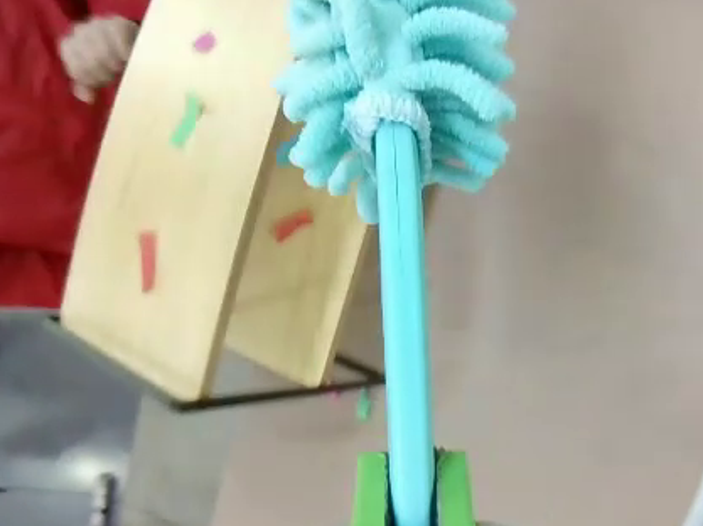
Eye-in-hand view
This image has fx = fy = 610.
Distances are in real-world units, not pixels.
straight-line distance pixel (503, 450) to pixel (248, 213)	41.8 cm
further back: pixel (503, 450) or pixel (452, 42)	Pixel (503, 450)
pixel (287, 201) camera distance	65.0 cm
